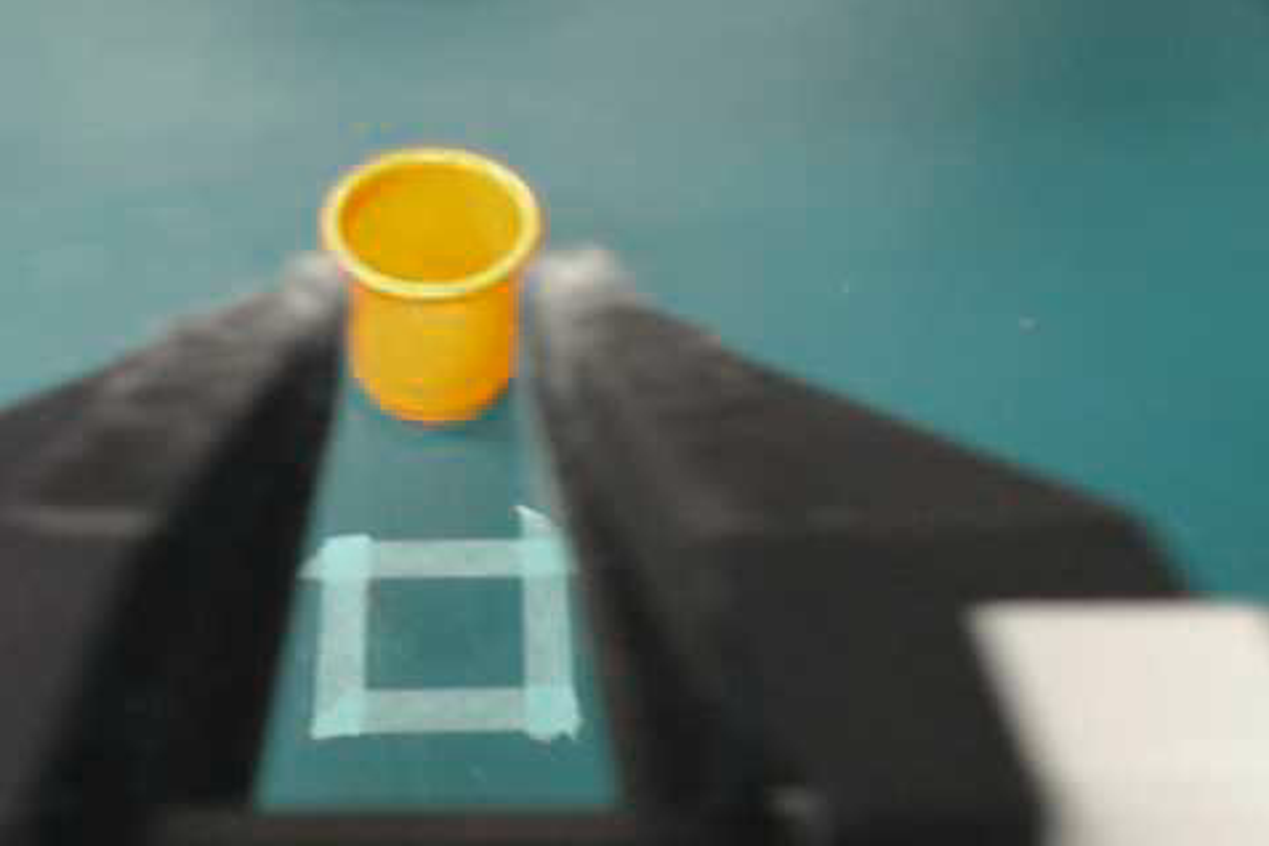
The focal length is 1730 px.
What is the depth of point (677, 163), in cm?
58.1
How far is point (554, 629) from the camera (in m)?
0.441
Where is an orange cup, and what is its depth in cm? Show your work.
Location: (432, 232)
Endpoints: (394, 414), (445, 150)
Size in the image = √((445 − 394)² + (414 − 150)²) = 269 px
True size ≈ 7.7 cm
Distance = focal length × true size ÷ size in the image = 1730 × 7.7 ÷ 269 = 49.5 cm
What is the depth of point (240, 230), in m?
0.555
